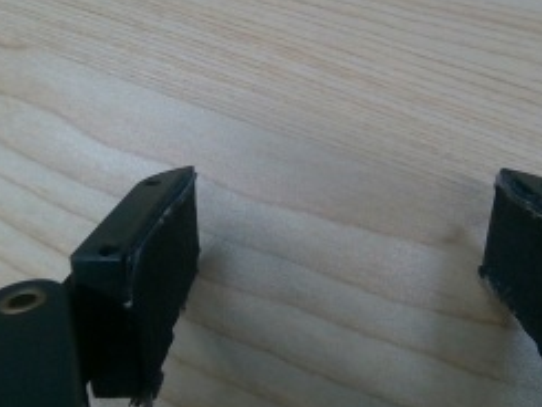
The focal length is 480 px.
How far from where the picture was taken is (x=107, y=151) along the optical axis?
0.400 feet

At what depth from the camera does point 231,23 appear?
14.0cm

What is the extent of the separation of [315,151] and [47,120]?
0.070 meters

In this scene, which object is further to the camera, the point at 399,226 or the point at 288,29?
the point at 288,29

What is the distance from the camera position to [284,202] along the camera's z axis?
0.113m

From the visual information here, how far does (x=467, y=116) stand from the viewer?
0.122 metres

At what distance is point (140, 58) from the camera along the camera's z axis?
135 millimetres

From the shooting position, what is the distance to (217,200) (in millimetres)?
114

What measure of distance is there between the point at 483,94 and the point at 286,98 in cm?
5.3

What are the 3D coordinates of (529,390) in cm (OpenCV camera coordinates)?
(5.1, 3.7, 9.2)

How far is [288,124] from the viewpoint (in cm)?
12.3

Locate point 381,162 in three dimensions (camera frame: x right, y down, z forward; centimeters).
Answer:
(2.7, -1.0, 11.7)

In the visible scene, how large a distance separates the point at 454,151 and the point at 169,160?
0.233 ft

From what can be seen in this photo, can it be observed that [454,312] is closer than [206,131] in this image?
Yes

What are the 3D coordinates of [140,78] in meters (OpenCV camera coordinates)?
(-0.036, -0.034, 0.132)

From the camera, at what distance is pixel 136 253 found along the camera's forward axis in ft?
0.220

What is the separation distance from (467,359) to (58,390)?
3.02 inches

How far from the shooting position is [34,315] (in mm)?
63

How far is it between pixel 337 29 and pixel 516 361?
97 millimetres

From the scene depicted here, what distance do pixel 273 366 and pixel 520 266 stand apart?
0.050 metres

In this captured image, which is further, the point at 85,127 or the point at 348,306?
the point at 85,127
